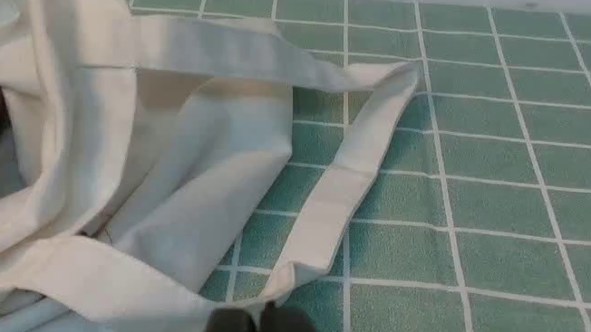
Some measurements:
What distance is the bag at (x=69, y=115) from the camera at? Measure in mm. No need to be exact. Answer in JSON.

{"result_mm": 318}

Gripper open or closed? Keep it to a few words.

Looks closed or nearly closed

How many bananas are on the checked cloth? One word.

Zero

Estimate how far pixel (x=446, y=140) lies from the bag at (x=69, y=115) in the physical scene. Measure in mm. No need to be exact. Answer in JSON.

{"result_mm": 208}

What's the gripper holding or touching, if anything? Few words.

Can't tell, only its tips show

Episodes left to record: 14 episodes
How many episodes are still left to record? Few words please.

14 episodes

